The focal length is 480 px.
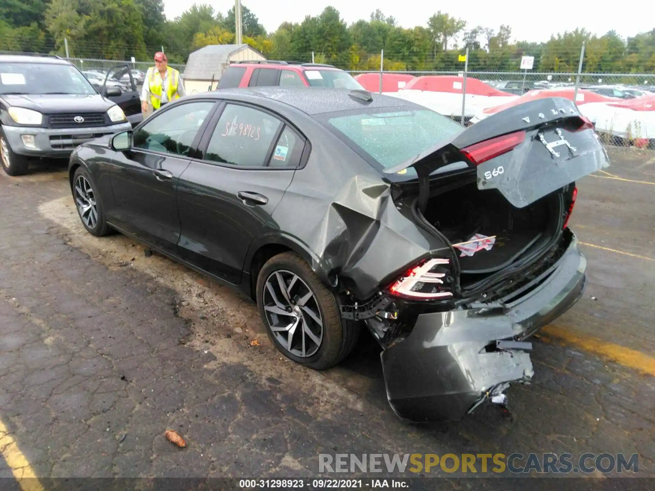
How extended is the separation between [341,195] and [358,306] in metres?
0.63

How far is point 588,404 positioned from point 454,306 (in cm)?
118

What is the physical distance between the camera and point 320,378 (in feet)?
10.1

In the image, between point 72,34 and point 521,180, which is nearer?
point 521,180

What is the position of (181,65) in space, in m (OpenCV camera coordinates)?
(-6.61, -8.14, 21.91)

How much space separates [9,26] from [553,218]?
210 ft

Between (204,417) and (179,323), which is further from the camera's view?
(179,323)

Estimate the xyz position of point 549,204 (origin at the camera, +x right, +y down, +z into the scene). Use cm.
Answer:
(145, -27, 316)

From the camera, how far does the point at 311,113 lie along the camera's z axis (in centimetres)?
318

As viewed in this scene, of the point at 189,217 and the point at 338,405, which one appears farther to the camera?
the point at 189,217

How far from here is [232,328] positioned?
12.1ft

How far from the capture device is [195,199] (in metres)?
3.58

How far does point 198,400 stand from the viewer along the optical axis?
2.86m

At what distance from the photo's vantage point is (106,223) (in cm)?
503

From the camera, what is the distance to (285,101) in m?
3.34

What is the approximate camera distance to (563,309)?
9.43ft

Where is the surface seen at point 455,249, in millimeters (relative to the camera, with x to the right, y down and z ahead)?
(757, 25, 2852)

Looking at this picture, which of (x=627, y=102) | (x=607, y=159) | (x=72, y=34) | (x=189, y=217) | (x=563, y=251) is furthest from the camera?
(x=72, y=34)

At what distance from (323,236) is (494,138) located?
103 cm

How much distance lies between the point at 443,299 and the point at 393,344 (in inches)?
13.9

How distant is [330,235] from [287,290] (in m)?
0.60

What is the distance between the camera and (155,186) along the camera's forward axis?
3980 mm

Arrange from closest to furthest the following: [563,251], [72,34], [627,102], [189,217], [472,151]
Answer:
[472,151] < [563,251] < [189,217] < [627,102] < [72,34]
